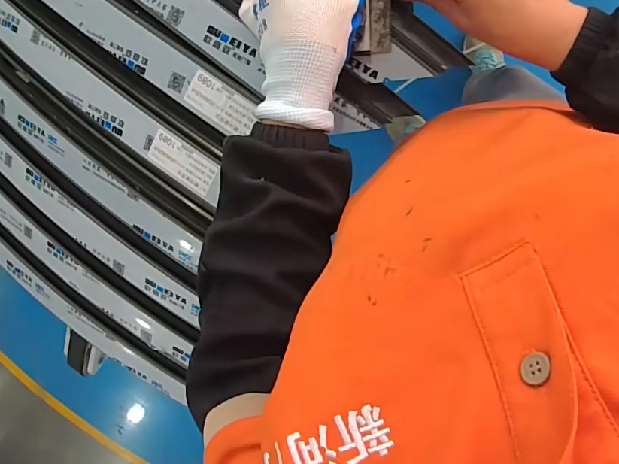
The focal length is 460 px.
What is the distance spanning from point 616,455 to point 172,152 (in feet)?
1.289

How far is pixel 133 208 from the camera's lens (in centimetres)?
43.2

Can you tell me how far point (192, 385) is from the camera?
29.9cm

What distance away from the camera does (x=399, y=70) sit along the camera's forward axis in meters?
0.336

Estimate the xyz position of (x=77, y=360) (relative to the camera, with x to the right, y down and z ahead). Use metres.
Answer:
(-0.371, 0.187, 0.625)

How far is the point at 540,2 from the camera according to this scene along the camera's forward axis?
237 mm

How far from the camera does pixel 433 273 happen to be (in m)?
0.167

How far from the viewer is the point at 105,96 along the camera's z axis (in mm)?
398

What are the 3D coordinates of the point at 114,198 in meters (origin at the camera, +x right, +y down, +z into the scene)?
(-0.200, -0.030, 0.434)

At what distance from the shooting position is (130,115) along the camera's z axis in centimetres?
40.0

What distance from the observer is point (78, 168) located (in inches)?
16.98

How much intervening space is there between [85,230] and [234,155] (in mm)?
277

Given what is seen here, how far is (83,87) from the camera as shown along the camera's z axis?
40.0 centimetres

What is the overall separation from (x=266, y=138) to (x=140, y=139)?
18.4cm

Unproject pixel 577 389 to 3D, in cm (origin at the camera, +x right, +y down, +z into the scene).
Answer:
(8.3, 5.3, 12.4)
